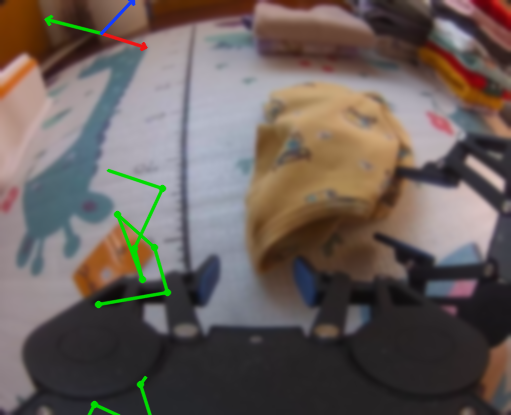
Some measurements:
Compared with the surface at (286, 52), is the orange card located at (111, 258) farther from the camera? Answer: No.
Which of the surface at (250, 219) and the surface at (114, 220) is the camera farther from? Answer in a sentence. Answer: My answer is the surface at (114, 220).
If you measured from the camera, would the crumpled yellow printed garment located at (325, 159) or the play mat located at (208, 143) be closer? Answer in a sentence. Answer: It looks like the crumpled yellow printed garment is nearer.
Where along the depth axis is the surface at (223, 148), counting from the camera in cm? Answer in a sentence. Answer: The surface at (223, 148) sits about 26.7 cm away.
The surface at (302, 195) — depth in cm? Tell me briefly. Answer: Roughly 15.9 cm from the viewpoint.
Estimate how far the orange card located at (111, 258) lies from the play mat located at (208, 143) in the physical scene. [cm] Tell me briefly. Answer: approx 16.8 cm
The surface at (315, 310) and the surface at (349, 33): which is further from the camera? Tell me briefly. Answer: the surface at (349, 33)
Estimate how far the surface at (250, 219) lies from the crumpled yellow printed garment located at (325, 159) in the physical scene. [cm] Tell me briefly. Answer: Somewhere around 7.1 cm.
